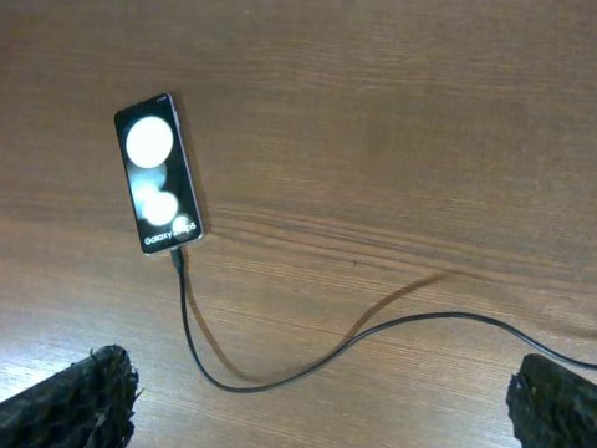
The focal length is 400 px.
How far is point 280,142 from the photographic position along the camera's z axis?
414 mm

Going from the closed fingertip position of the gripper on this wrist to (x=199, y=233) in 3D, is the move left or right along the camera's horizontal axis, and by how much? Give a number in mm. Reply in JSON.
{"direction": "left", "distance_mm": 106}

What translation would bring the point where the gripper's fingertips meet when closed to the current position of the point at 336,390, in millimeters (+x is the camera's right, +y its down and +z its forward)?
(29, 119, 276)

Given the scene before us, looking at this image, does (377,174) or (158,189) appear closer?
(377,174)

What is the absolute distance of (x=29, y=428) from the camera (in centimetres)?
6.6

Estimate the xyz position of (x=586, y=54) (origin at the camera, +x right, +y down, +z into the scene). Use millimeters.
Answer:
(264, -156, 349)

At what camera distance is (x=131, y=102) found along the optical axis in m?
0.466

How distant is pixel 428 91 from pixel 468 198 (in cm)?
11.1

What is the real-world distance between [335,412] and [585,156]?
0.323 meters

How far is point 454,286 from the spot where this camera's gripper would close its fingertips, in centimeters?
29.3

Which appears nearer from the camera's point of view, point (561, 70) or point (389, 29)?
point (561, 70)

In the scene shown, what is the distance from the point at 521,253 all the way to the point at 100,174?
442mm

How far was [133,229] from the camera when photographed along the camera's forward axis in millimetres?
444

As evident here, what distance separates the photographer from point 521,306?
33.8 centimetres

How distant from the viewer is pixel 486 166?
0.360 m

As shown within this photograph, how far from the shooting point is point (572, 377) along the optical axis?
2.93 inches

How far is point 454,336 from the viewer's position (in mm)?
350

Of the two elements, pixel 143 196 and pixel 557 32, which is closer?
pixel 557 32

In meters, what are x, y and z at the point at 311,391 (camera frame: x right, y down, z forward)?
(0.013, 0.156, 0.376)

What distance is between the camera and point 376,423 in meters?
0.358

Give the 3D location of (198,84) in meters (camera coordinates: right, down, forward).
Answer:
(-0.108, -0.152, 0.447)

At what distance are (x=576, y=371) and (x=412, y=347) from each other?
13.7cm

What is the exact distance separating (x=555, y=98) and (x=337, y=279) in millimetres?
261

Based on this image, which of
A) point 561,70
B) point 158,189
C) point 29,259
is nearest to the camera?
point 561,70

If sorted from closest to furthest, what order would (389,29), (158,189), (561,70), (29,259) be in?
(561,70) → (389,29) → (158,189) → (29,259)

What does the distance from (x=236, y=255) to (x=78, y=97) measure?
0.273m

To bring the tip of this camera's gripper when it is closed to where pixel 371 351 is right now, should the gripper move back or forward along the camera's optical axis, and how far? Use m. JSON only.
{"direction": "forward", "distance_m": 0.272}
